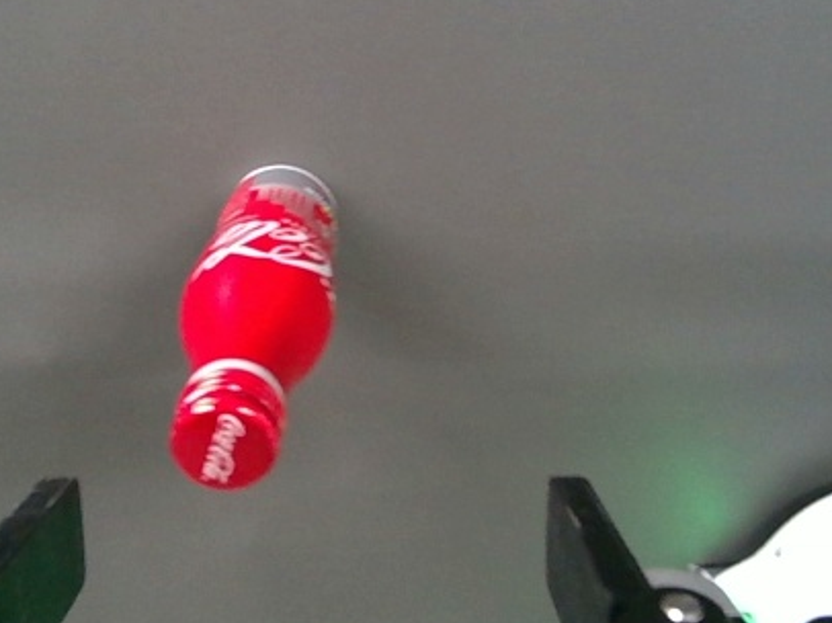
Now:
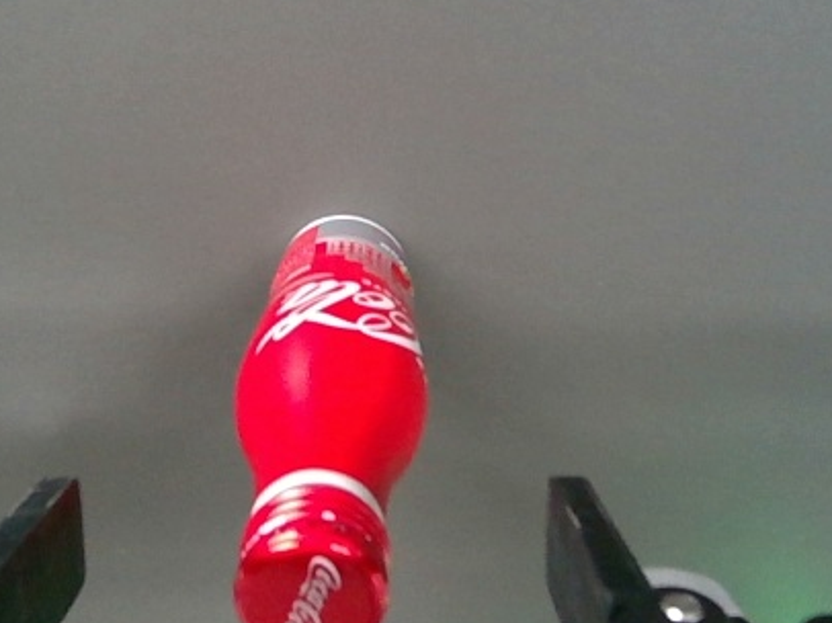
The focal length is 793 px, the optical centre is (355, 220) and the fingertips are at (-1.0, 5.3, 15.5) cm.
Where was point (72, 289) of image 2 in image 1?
[49, 240]
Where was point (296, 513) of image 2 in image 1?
[212, 387]
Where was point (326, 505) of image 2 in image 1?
[234, 381]
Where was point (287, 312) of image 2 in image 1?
[218, 247]
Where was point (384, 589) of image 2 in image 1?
[277, 438]
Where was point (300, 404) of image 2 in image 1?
[224, 314]
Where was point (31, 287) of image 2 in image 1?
[14, 240]
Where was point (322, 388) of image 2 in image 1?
[241, 302]
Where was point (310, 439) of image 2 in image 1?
[231, 339]
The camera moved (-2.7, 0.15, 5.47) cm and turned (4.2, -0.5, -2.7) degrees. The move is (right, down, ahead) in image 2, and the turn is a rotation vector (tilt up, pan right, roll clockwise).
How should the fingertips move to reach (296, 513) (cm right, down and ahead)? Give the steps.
Same point in image 1: (212, 387)
Lens distortion: small
Corrected for the turn = (212, 387) rotated by (-4.2, 0.5, 2.7) degrees = (207, 441)
Shift in x = 207 - 296 = -89 px
Pixels from centre = 207 - 355 = -148 px
Depth = (focal length * move right - pixels from centre * move ahead) / shift = (793 * (-2.7) - (-148) * 5.47) / (-89) = (-2141.1 - (-809.56)) / (-89) = -1331.54 / (-89) = 15.0 cm
Right of the camera = (x - centre x) * depth / focal length = (296 - 355) * 15.0 / 793 = -1.1 cm
Down from the camera = (y - centre y) * depth / focal length = (513 - 220) * 15.0 / 793 = 5.5 cm
From the fingertips = (right, down, depth) - fingertips = (-1.1, 5.5, 15.0) - (-1.0, 5.3, 15.5) = (-0.1, 0.2, -0.5) cm
Between the fingers? yes
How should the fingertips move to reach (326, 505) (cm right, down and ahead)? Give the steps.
Same point in image 1: (234, 381)
Lens distortion: small
Corrected for the turn = (234, 381) rotated by (-4.2, 0.5, 2.7) degrees = (230, 436)
Shift in x = 230 - 326 = -96 px
Pixels from centre = 230 - 355 = -125 px
Depth = (focal length * move right - pixels from centre * move ahead) / shift = (793 * (-2.7) - (-125) * 5.47) / (-96) = (-2141.1 - (-683.75)) / (-96) = -1457.35 / (-96) = 15.2 cm
Right of the camera = (x - centre x) * depth / focal length = (326 - 355) * 15.2 / 793 = -0.6 cm
Down from the camera = (y - centre y) * depth / focal length = (505 - 220) * 15.2 / 793 = 5.5 cm
From the fingertips = (right, down, depth) - fingertips = (-0.6, 5.5, 15.2) - (-1.0, 5.3, 15.5) = (0.4, 0.2, -0.3) cm
Between the fingers? yes
